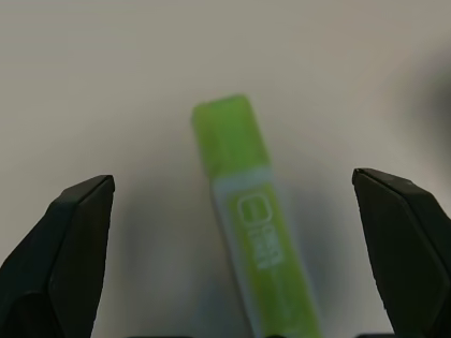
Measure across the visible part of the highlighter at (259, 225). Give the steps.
Physical span ≈ 2.4 cm
Edge pixels: (224, 237), (284, 218)
Span in pixels = √((284 - 224)² + (237 - 218)²) = 63 px
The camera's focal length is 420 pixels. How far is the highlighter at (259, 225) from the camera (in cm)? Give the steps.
Distance from the camera = focal length × physical span / span in pixels = 420 × 2.4 / 63 = 16.0 cm
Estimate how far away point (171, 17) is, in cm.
20.3
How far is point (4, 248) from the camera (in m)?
0.167
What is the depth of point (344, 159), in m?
0.173
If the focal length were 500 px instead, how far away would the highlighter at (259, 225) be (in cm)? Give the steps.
Distance from the camera = focal length × physical span / span in pixels = 500 × 2.4 / 63 = 19.0 cm
